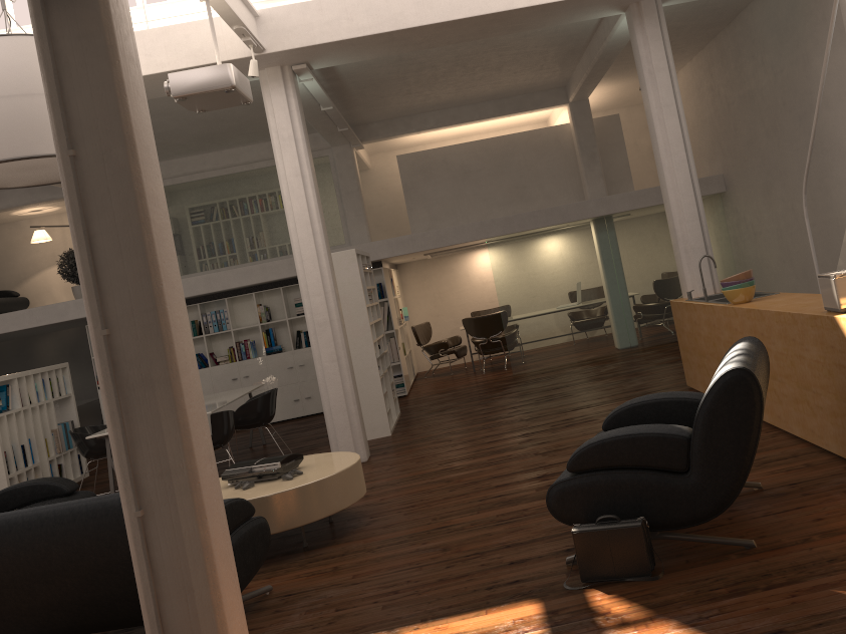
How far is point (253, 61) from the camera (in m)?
9.785
